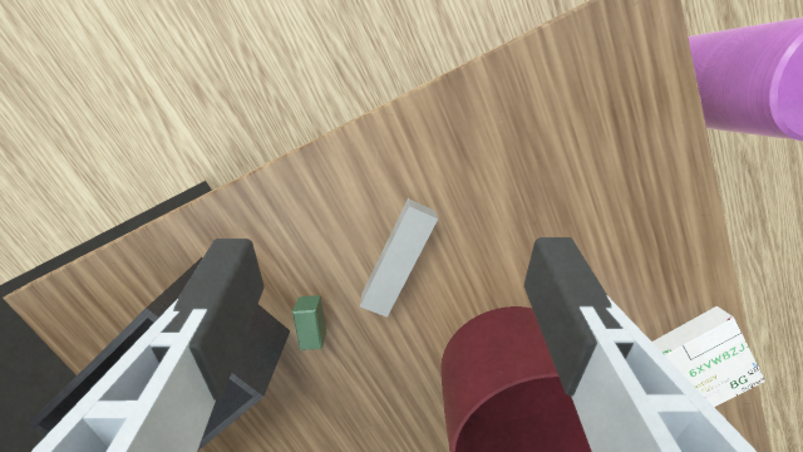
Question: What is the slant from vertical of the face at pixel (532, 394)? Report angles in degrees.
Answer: 90 degrees

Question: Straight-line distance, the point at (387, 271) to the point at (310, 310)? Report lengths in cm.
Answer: 7.2 cm

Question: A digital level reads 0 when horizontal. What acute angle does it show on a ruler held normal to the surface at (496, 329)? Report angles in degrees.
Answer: 4 degrees

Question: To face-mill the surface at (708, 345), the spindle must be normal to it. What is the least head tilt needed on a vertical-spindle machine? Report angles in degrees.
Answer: 0 degrees

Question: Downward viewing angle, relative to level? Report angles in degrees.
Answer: 70 degrees

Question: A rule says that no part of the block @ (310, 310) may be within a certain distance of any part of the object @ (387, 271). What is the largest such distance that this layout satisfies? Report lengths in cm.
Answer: 3.6 cm

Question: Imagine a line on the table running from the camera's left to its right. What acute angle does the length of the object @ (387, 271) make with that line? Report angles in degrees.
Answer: 65 degrees

